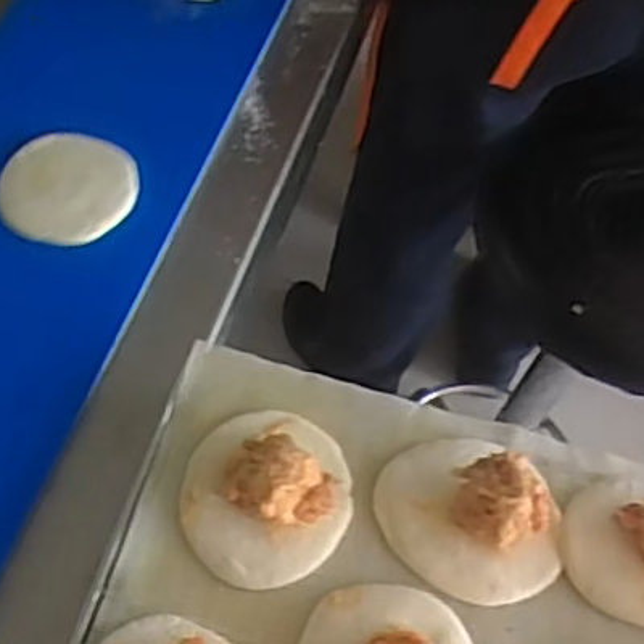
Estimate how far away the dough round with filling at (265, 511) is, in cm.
47.7
